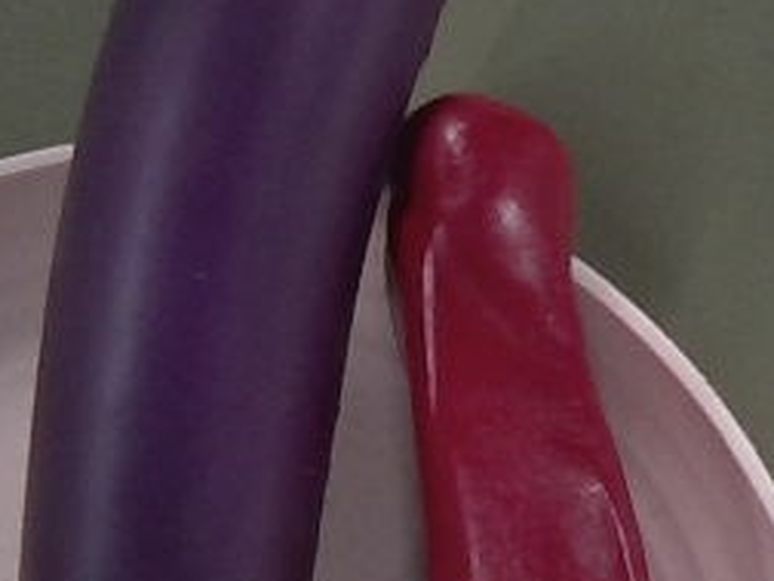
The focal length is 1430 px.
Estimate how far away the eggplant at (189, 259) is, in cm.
18.1
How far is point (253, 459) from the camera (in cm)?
18.2
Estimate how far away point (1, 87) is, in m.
0.25
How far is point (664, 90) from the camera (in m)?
0.25
